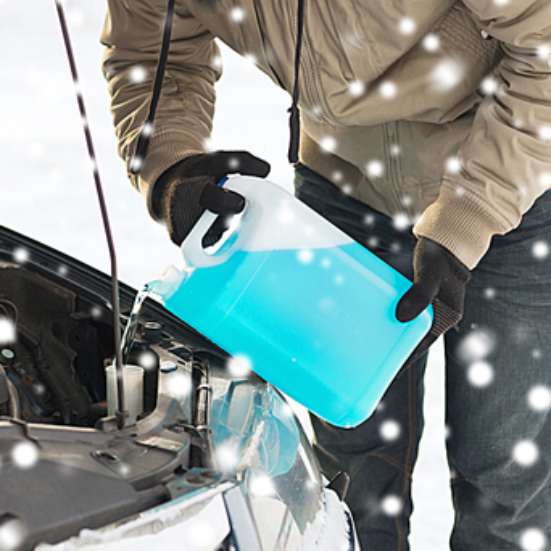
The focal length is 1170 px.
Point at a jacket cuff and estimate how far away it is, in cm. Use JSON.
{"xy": [459, 224], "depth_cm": 133.6}
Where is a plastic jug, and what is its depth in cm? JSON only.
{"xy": [295, 303], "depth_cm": 130.6}
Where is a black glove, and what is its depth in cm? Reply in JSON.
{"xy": [434, 290], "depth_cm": 131.7}
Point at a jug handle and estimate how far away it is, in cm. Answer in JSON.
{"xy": [197, 244], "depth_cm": 132.2}
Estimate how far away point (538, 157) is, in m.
1.321
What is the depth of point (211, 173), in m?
1.374
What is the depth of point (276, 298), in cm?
130.2
